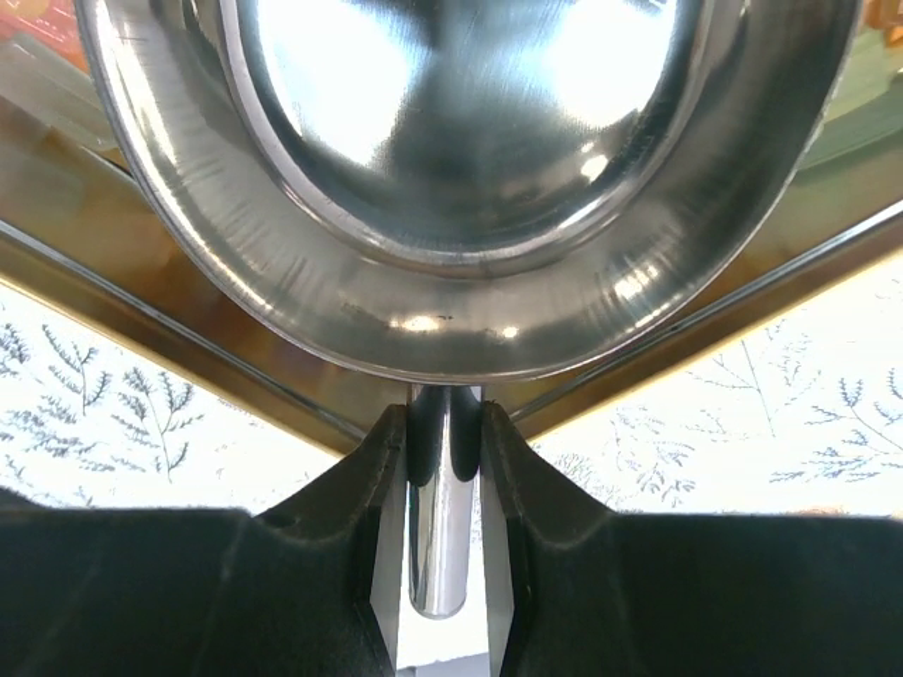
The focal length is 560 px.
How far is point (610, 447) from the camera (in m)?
0.254
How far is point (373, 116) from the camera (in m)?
0.110
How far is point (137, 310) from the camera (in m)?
0.129
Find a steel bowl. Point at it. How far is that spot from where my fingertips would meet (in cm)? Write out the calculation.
Where the fingertips would meet: at (446, 416), depth ≈ 14.9 cm
Steel bowl: at (449, 191), depth ≈ 11.7 cm
Forward = object depth - fingertip depth = 11.7 - 14.9 = -3.2 cm
Right of the fingertips ≈ 0.1 cm
Down from the fingertips ≈ -5.2 cm
Total distance = sqrt(forward^2 + right^2 + down^2) = sqrt((-3.2)^2 + 0.1^2 + (-5.2)^2) = 6.1 cm
